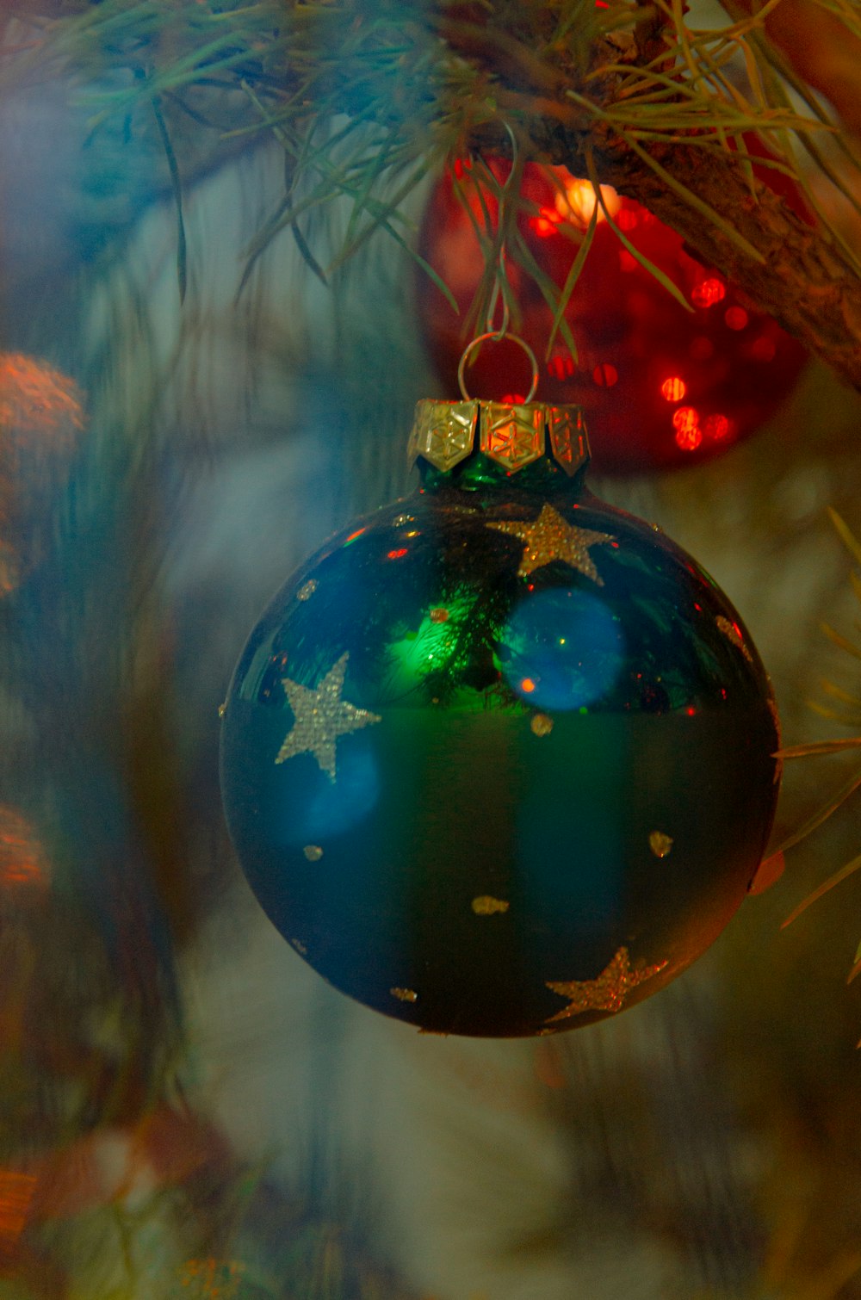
Which sits in front relative to the camera, the blurred red ornament at (611, 325) or the metal hanging loop? Answer in a sentence. Depth-wise, of the blurred red ornament at (611, 325) and the metal hanging loop, the nearer is the metal hanging loop.
I need the depth offset of the surface at (834, 1086) relative to the surface at (639, 576), please. Answer in a sentence. Subtracting the depth of the surface at (639, 576) from that of the surface at (834, 1086) gives 119 mm.
What's the distance to the gold ornament cap from the camera position? Answer in a sentence. From the look of it, the gold ornament cap is 185 mm from the camera.
Which sits further from the lens, the round christmas ornament at (497, 744) or the surface at (633, 291)? Answer in a sentence. Of the surface at (633, 291) and the round christmas ornament at (497, 744), the more remote from the camera is the surface at (633, 291).
So how far is the metal hanging loop at (496, 339) from the round christmas ornament at (497, 744)? Answer in a sentence. Between the metal hanging loop at (496, 339) and the round christmas ornament at (497, 744), the distance is 56 mm.
